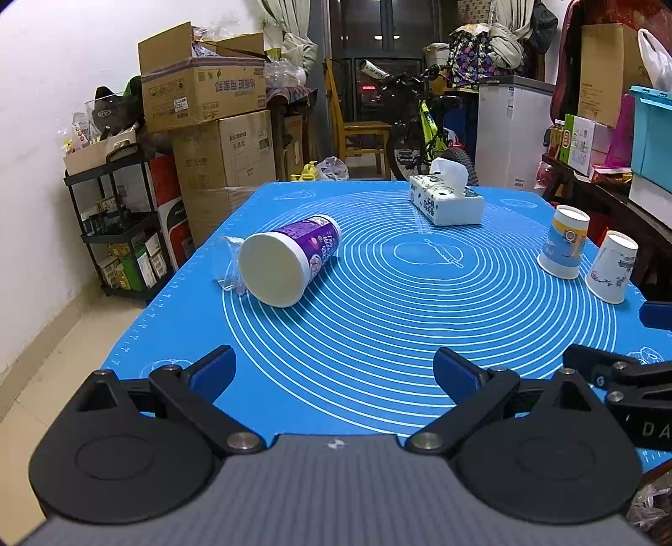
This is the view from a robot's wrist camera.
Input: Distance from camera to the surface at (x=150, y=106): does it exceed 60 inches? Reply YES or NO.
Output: NO
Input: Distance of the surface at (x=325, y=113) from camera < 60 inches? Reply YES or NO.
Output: NO
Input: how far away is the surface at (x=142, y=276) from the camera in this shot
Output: 39.5 inches
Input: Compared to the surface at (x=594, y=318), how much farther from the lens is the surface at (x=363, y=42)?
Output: 86.9 inches
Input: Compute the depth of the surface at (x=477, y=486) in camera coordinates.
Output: 1.7 inches
